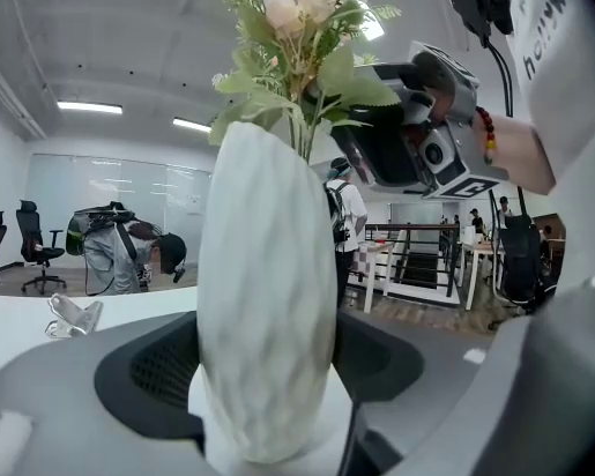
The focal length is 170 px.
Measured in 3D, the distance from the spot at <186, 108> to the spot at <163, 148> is 1121 mm.
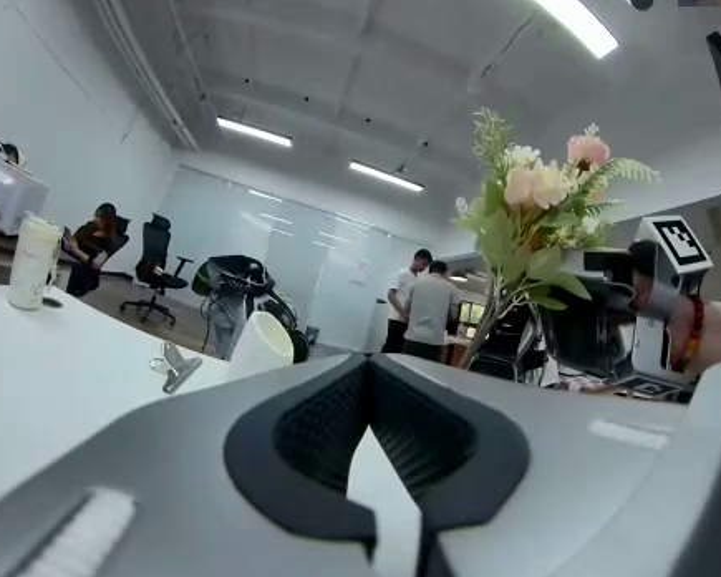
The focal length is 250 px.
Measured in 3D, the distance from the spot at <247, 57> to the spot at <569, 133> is 4824 mm.
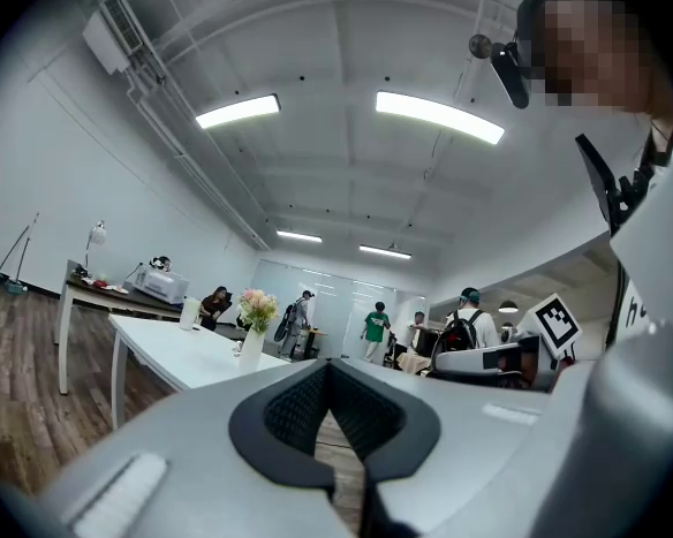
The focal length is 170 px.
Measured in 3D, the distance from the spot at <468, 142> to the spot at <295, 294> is 5283 mm.
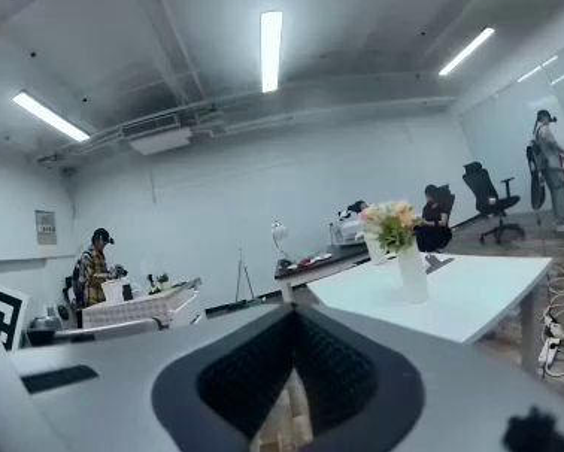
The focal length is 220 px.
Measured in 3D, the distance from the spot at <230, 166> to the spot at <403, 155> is 3384 mm.
